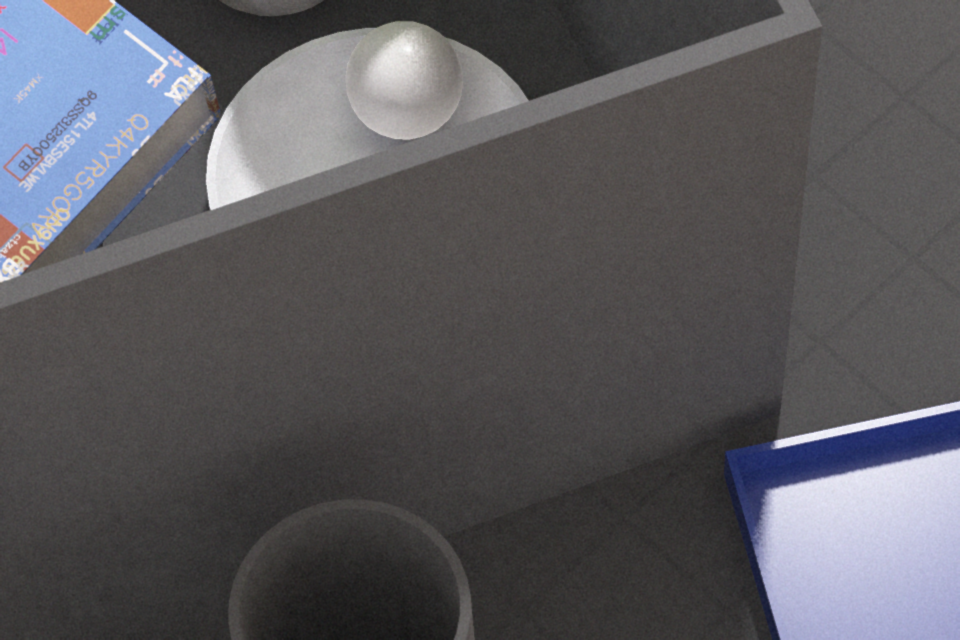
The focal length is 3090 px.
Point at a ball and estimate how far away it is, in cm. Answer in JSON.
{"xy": [404, 80], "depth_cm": 102.5}
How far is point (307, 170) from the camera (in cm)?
105.6
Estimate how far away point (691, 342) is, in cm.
94.5
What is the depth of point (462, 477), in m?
0.963
